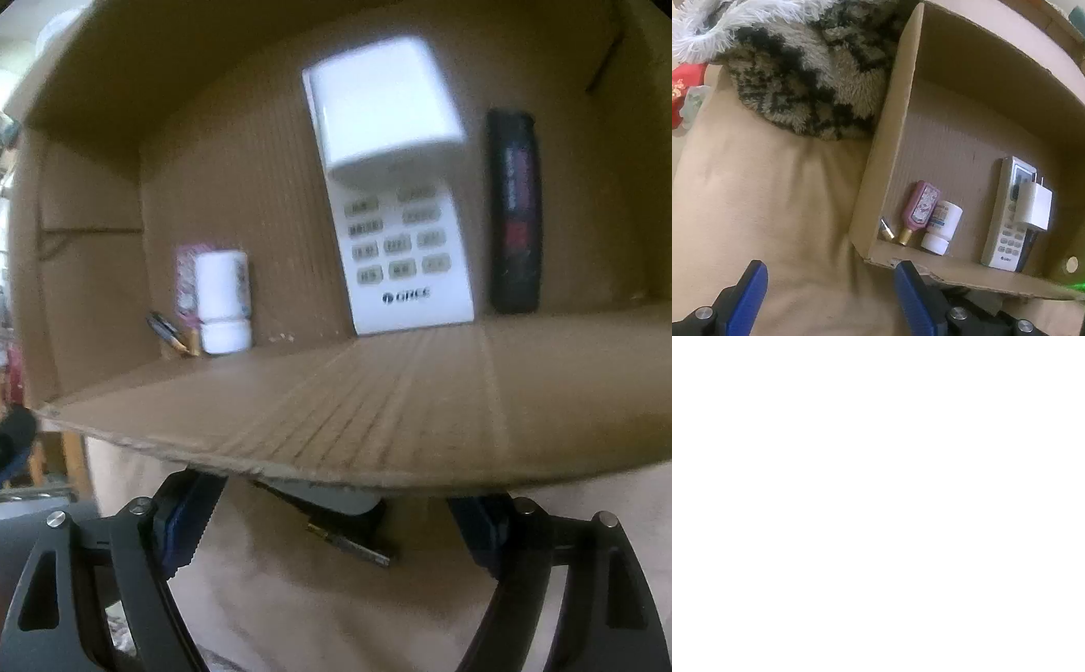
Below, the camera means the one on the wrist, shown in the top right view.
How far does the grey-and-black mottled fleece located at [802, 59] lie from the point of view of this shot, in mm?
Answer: Approximately 191 mm
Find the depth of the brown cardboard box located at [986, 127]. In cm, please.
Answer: Approximately 26.3 cm
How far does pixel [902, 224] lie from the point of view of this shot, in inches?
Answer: Approximately 8.9 in
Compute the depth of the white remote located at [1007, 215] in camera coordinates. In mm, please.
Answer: Approximately 234 mm
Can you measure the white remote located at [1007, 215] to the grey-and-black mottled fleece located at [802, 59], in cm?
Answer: Approximately 24.9 cm
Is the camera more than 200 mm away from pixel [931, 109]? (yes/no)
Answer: Yes
